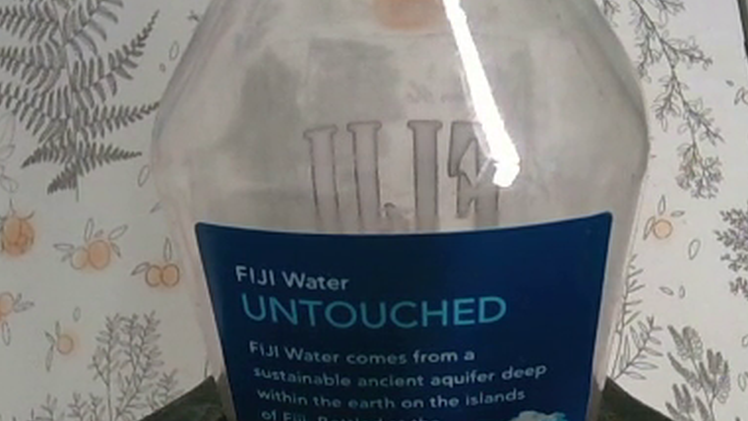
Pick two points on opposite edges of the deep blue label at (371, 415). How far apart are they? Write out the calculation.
Real size ≈ 4.0 cm
Opposite edges: (237, 419), (588, 411)
Apparent size = sqrt((588 - 237)^2 + (419 - 411)^2) = 351 px
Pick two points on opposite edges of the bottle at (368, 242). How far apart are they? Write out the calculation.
Real size ≈ 4.7 cm
Opposite edges: (180, 242), (626, 242)
Apparent size = 626 - 180 = 446 px
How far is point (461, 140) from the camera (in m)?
0.073
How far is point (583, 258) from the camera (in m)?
0.076
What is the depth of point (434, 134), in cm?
7.2
